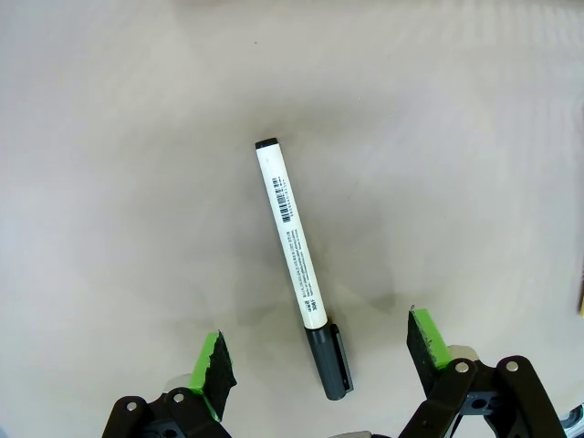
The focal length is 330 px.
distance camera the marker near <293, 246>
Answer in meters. 0.143 m.
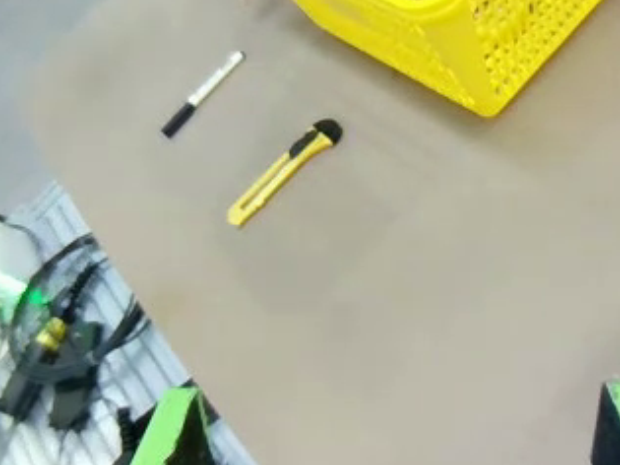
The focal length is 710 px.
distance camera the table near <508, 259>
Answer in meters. 0.565 m.
